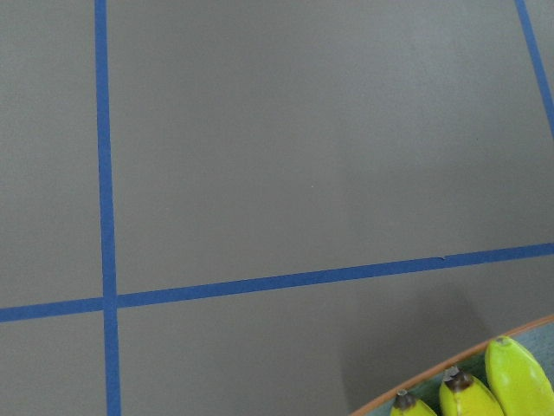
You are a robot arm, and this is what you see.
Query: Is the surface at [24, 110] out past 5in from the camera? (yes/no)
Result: Yes.
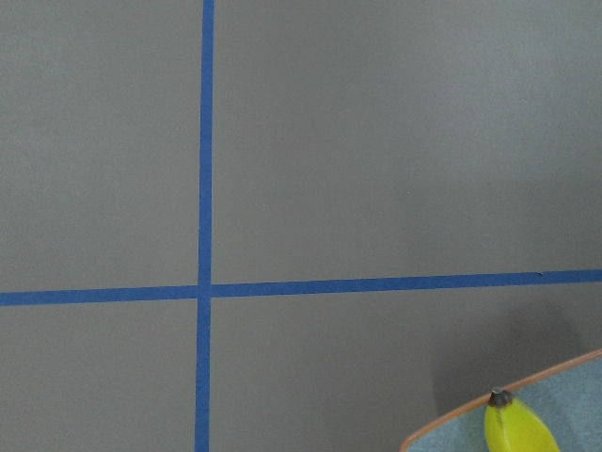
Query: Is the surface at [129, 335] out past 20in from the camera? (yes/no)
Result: No.
